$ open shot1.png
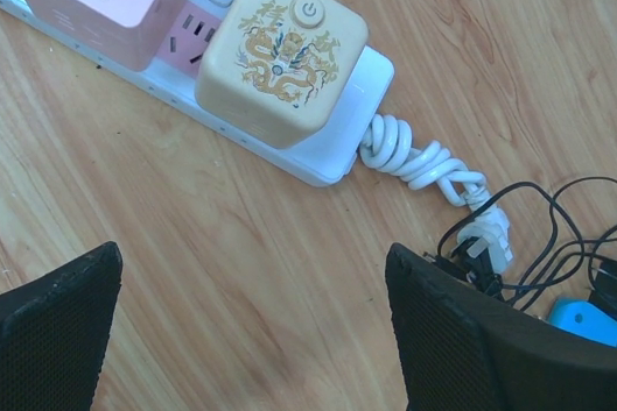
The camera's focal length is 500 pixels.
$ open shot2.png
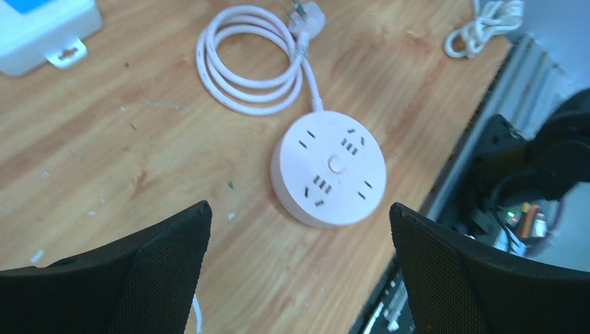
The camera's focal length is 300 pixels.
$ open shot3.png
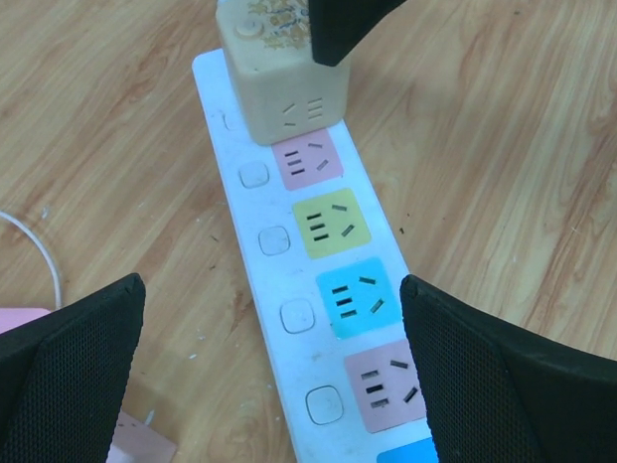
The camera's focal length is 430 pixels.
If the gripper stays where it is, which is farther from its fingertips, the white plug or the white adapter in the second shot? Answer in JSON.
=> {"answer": "white plug"}
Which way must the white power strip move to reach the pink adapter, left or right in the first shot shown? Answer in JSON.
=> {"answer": "left"}
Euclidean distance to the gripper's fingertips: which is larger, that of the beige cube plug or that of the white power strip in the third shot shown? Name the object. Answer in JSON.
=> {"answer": "beige cube plug"}
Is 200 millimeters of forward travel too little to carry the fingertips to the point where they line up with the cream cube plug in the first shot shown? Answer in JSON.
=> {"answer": false}
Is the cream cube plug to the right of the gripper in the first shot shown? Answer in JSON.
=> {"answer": true}
